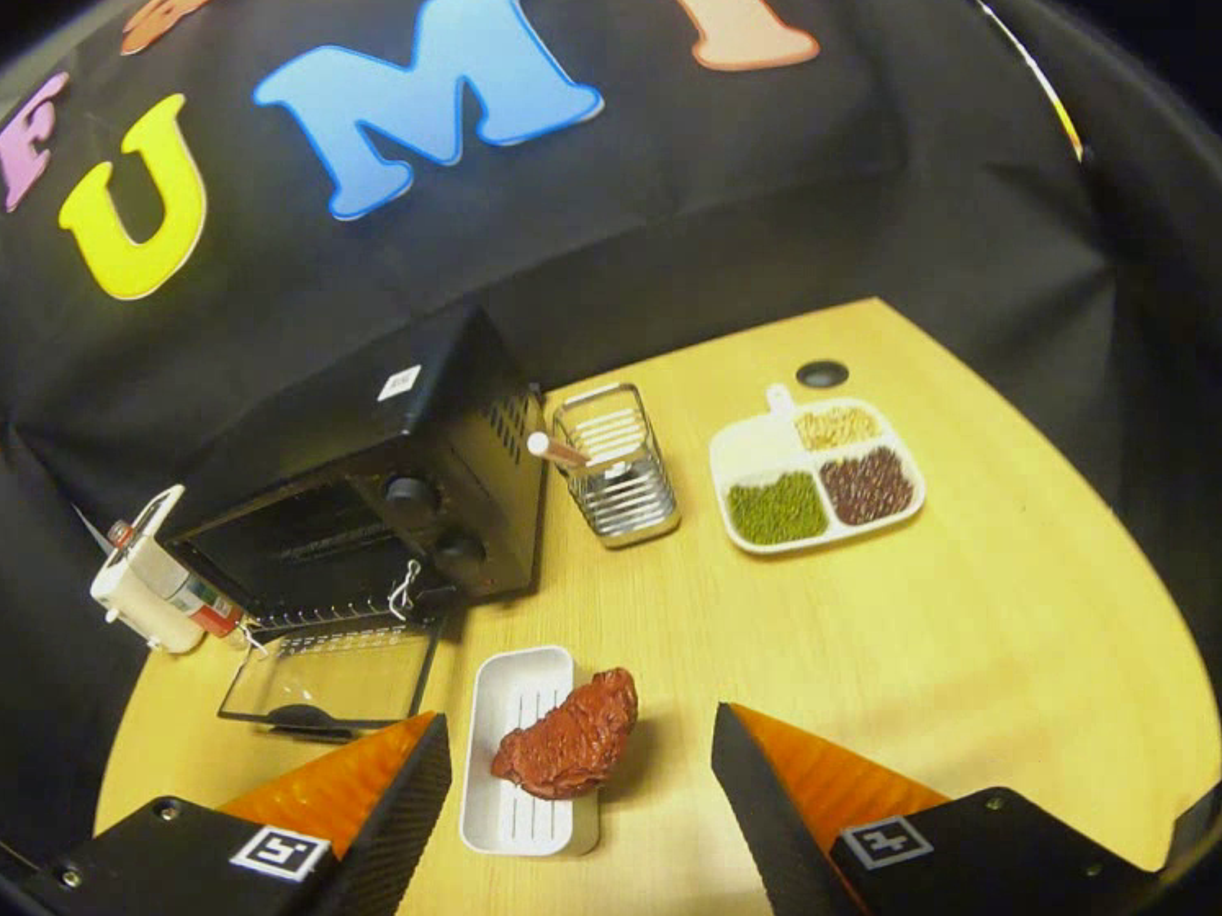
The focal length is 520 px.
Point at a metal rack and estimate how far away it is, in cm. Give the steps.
Pixel: (620, 468)
Edges: (569, 484), (660, 451)
Apparent span = sqrt((660 - 569)^2 + (484 - 451)^2) = 97 px
Physical span ≈ 7.8 cm
Depth = focal length * physical span / apparent span = 520 * 7.8 / 97 = 41.8 cm
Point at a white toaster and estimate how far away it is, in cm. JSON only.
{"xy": [143, 586], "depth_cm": 49.4}
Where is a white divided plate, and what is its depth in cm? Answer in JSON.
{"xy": [817, 475], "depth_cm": 37.6}
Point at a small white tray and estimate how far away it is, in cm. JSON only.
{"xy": [488, 794], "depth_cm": 27.5}
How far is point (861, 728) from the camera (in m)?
0.238
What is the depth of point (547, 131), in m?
0.428
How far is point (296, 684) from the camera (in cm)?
43.6
